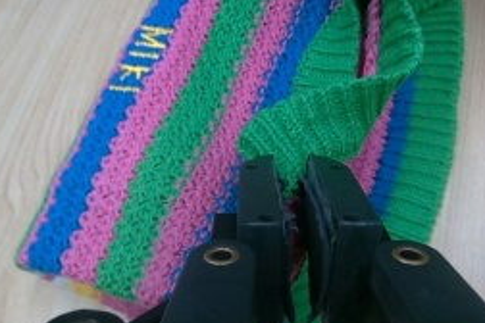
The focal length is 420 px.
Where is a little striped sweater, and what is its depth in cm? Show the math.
Position in the image: (289, 62)
Edge pixels: (76, 142), (453, 142)
Apparent span = 453 − 76 = 377 px
True span ≈ 12.8 cm
Depth = focal length × true span / apparent span = 420 × 12.8 / 377 = 14.3 cm
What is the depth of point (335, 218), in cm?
7.9
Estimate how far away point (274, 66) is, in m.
0.157
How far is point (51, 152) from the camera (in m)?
0.190
